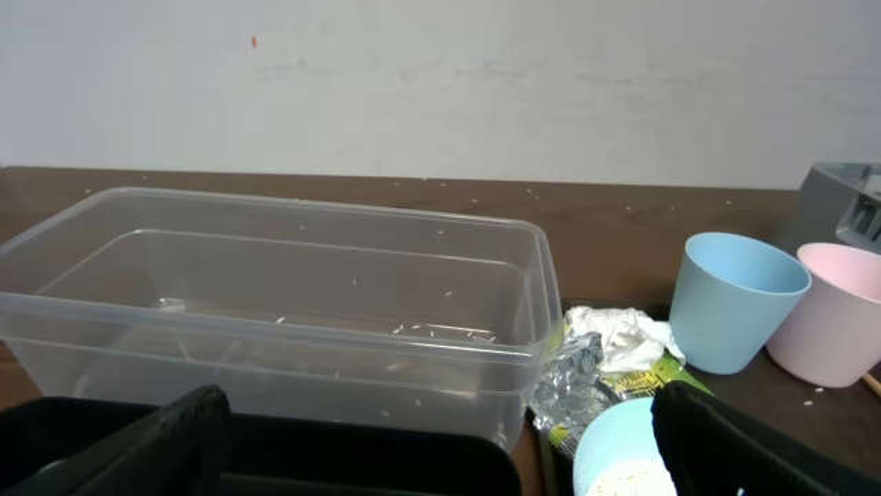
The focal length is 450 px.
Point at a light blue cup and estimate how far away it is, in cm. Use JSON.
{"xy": [730, 321], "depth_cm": 28.8}
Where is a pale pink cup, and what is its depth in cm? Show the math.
Position in the image: (823, 345)
Endpoints: (813, 382), (857, 249)
Apparent size = √((857 - 813)² + (382 - 249)²) = 140 px
Physical size ≈ 10.1 cm
Depth = focal length · physical size / apparent size = 450 · 10.1 / 140 = 32.5 cm
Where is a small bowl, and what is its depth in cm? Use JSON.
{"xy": [620, 434], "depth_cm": 23.2}
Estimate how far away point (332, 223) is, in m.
0.323
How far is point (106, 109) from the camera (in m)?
0.559
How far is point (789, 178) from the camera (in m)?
0.628
